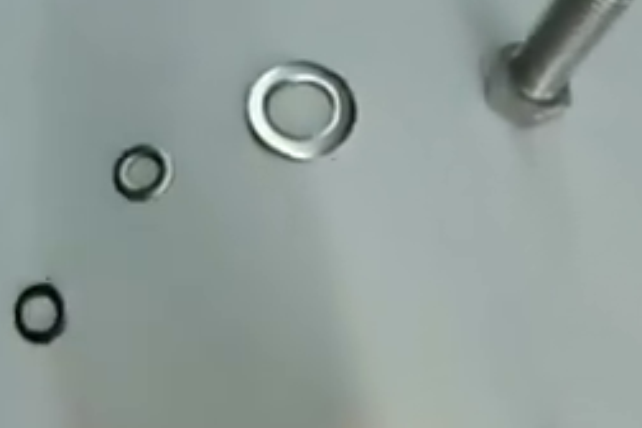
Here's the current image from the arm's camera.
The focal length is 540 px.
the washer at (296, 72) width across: 35 millimetres
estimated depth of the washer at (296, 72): 174 millimetres
